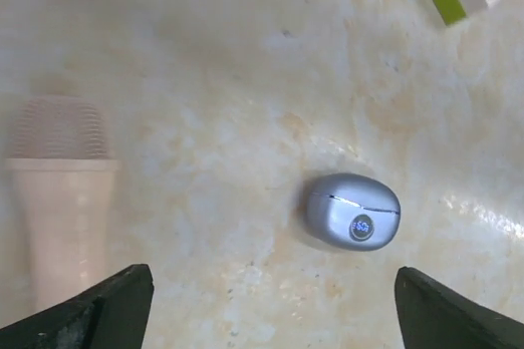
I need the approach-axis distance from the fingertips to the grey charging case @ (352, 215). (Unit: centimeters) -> That'd be 9.2 centimeters.
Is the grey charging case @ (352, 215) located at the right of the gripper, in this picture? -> Yes.
